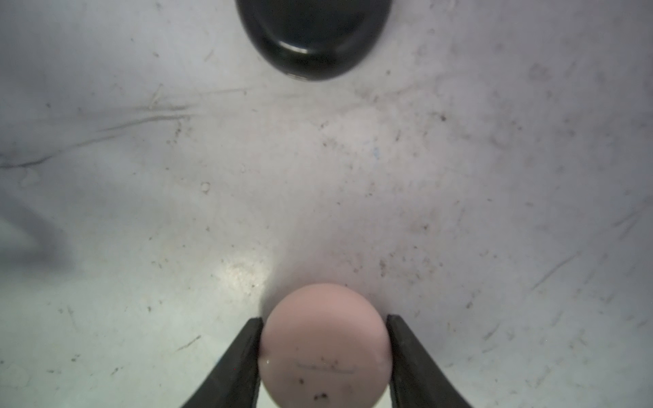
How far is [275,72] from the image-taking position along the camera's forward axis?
87 millimetres

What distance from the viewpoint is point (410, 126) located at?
87 mm

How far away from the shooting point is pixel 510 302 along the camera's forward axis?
0.10 meters

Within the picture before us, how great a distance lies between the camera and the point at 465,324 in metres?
0.10

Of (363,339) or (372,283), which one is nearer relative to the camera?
(363,339)

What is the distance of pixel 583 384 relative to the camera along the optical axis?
9.8 cm

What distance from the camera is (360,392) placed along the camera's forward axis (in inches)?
2.95

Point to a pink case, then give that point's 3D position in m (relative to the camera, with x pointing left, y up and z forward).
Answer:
[323, 352], at (0.000, -0.047, 0.075)

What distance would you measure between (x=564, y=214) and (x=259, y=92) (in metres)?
0.13

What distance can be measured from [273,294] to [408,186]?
7.0 cm

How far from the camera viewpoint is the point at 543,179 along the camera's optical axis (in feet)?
0.29

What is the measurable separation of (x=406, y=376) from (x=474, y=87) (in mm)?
97

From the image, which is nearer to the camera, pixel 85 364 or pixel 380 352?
pixel 380 352

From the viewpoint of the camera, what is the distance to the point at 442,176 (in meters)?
0.09

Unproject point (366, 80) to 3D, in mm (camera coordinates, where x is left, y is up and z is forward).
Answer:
(-16, 42, 86)

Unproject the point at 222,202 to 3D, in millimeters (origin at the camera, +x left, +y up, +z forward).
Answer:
(41, -1, 94)

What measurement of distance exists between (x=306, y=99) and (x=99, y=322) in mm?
132

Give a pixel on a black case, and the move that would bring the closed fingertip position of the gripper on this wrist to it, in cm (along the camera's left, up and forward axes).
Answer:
[312,38], offset (0.3, 9.4, -2.9)
